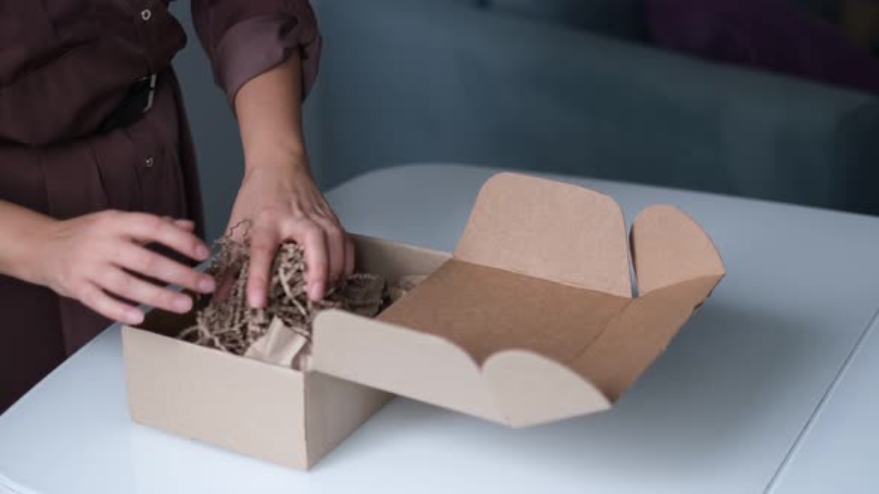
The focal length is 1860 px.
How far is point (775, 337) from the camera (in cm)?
173.3
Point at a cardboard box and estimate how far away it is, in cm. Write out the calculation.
Position in the image: (453, 331)
Endpoints: (136, 420), (717, 255)
Size in pixels = √((717 − 136)² + (420 − 255)²) = 604 px
Actual size ≈ 50.0 cm
Depth = focal length × actual size / size in pixels = 1860 × 50.0 / 604 = 154.0 cm
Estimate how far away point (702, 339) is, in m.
1.727
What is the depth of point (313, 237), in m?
1.589
